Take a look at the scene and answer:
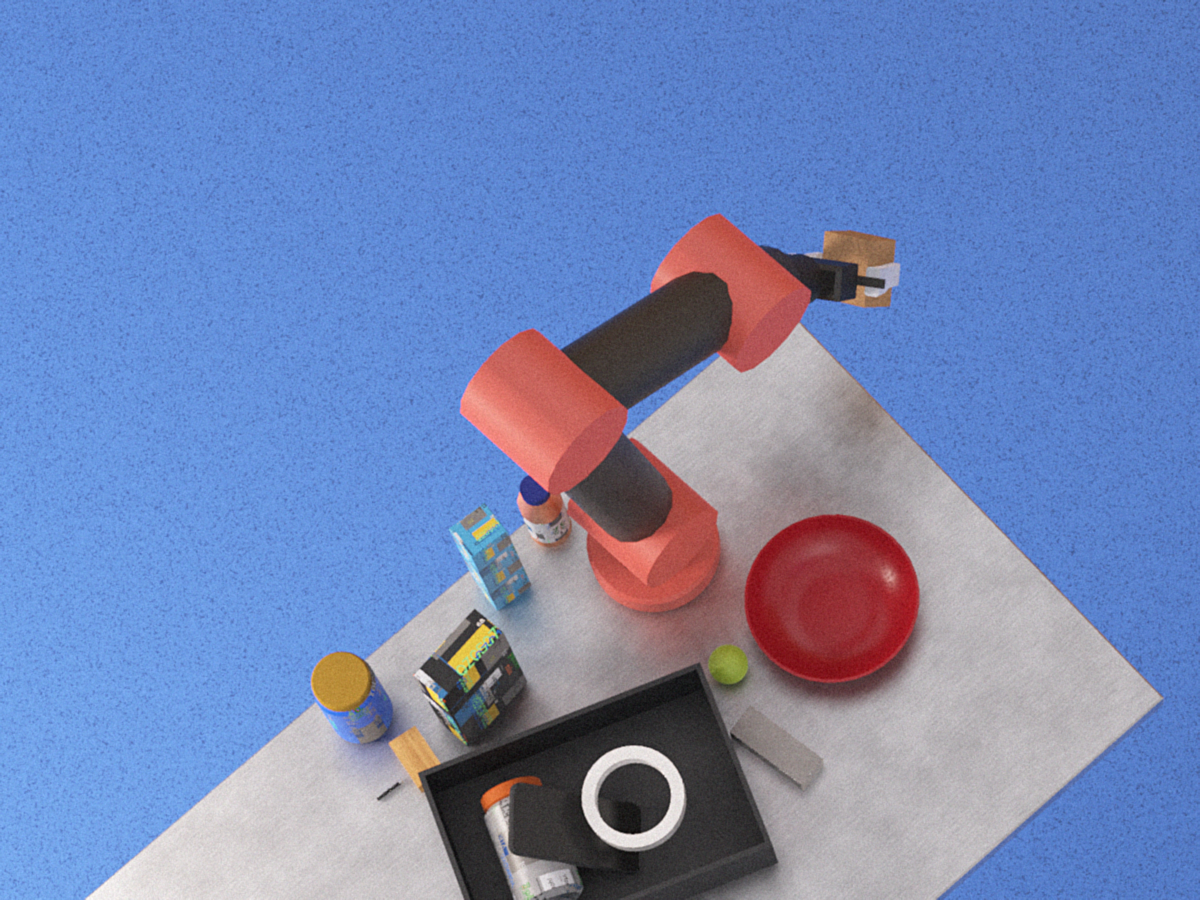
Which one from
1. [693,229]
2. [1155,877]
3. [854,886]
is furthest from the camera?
[1155,877]

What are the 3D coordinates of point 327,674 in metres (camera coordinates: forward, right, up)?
(4.186, -0.268, -0.221)

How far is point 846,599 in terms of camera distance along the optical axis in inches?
168.52

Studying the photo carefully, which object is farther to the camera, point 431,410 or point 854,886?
point 431,410

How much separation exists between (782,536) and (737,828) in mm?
298

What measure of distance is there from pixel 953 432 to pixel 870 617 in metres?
0.894

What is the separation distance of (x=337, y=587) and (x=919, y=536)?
1.077 metres

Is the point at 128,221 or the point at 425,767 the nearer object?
the point at 425,767

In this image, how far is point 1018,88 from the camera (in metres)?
5.265

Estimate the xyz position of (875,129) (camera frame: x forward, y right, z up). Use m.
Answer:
(5.269, 0.341, 0.397)

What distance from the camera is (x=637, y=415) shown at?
5185mm

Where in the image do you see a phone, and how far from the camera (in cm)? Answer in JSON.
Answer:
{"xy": [568, 828], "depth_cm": 417.7}

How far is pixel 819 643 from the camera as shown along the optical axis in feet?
14.005

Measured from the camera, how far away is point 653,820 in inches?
166.57

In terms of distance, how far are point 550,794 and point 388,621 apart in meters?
0.992

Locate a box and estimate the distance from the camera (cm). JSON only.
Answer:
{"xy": [490, 556], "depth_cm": 418.2}

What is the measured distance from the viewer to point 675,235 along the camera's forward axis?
525.5cm

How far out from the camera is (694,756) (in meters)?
4.247

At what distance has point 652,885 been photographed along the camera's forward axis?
421.0cm
